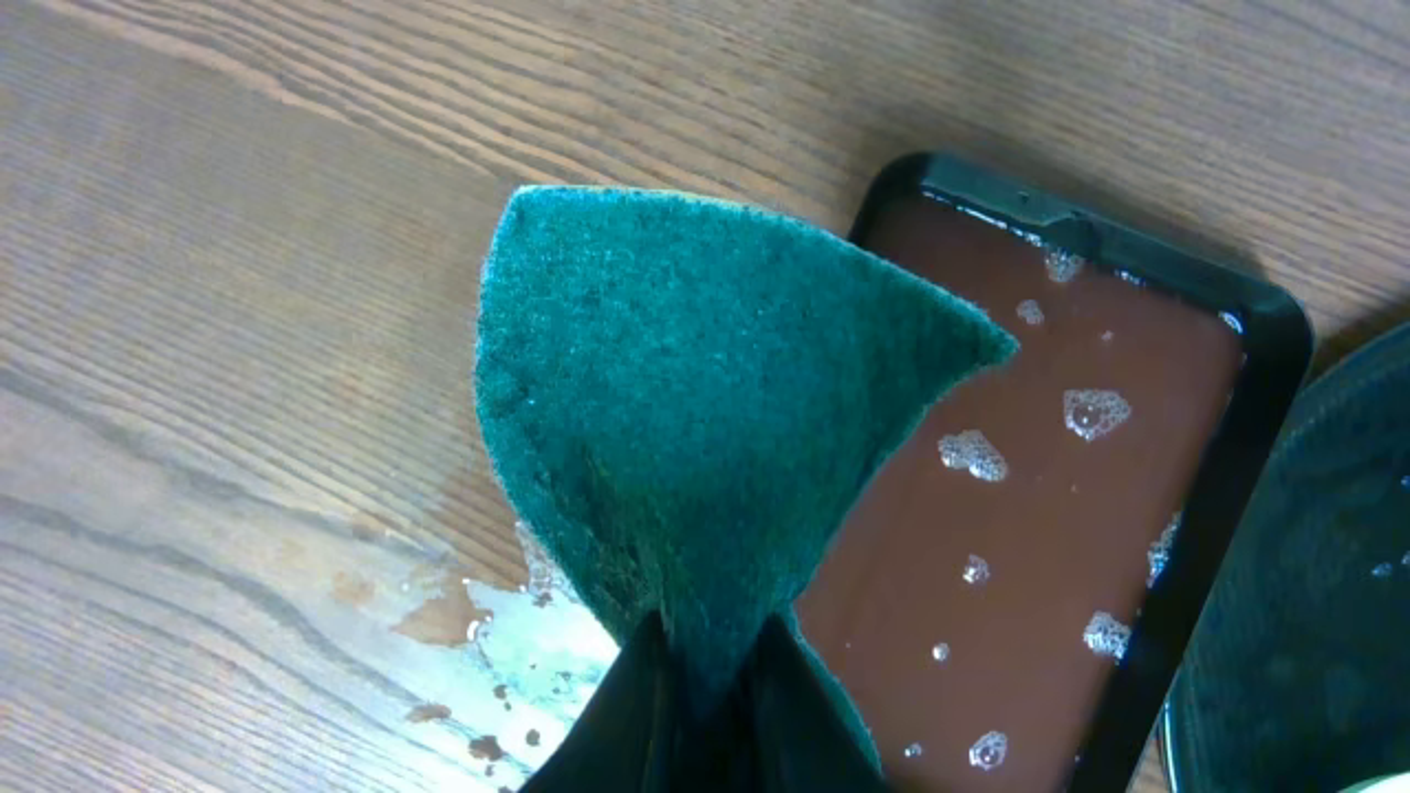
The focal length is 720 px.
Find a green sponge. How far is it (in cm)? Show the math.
Location: (717, 360)
Opposite edges: (539, 538), (804, 225)
Size in the image = √((804 - 539)² + (538 - 225)²) = 410 px
Actual size ≈ 5.3 cm
Depth = focal length × actual size / size in the image = 720 × 5.3 / 410 = 9.3 cm
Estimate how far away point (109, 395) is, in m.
0.36
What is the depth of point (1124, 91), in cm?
32.8
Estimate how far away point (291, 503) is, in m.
0.35
